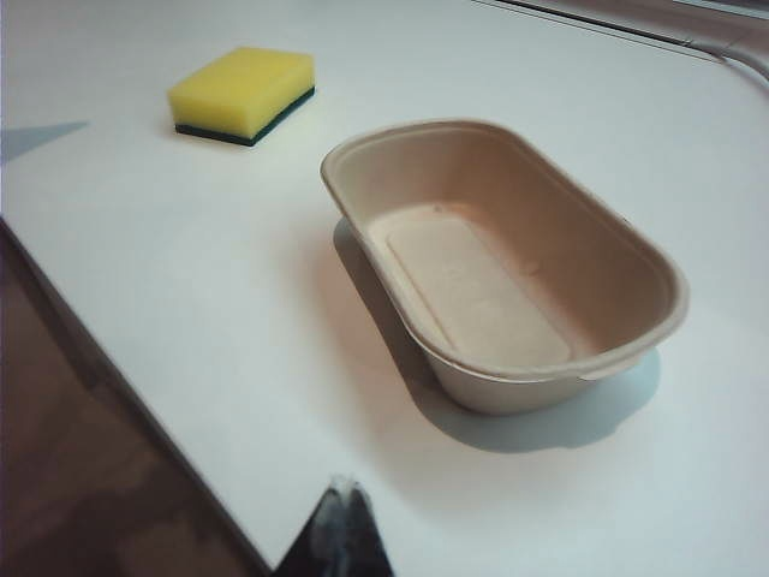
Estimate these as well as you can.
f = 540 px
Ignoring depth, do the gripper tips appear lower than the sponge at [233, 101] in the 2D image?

yes

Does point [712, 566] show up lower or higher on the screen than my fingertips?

lower

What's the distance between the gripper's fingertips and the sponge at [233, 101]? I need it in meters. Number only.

0.347

